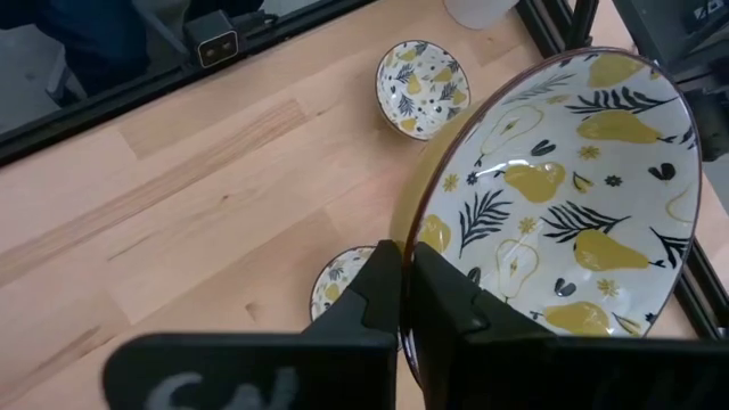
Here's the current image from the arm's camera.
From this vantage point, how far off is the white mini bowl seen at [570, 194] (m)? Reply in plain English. In camera coordinates, the white mini bowl seen at [570, 194] has a depth of 0.155 m.
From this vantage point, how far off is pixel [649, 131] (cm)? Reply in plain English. The estimated depth of pixel [649, 131] from the camera is 13.6 cm.
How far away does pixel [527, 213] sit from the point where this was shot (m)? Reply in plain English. The camera is separated from pixel [527, 213] by 0.155 m.
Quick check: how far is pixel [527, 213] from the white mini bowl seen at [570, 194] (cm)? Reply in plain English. Pixel [527, 213] and the white mini bowl seen at [570, 194] are 2.0 cm apart.
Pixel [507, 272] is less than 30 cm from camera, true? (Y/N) Y
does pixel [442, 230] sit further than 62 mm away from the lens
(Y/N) Y
